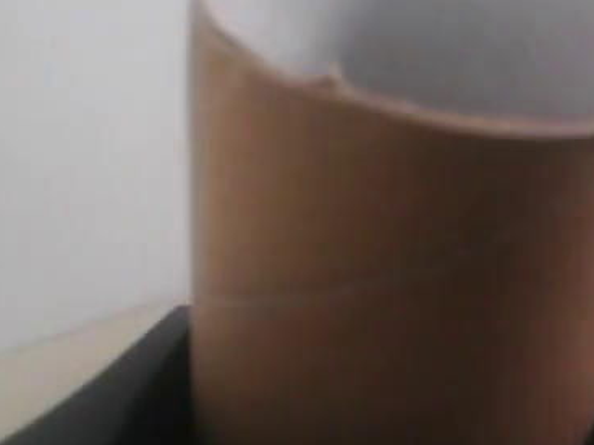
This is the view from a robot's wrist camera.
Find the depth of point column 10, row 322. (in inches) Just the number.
24.8
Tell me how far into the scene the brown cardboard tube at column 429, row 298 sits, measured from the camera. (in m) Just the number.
0.082
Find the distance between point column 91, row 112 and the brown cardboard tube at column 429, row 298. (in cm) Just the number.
47.2
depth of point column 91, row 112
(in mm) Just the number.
524
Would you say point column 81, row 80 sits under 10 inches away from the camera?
No
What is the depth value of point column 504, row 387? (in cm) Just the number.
8.7
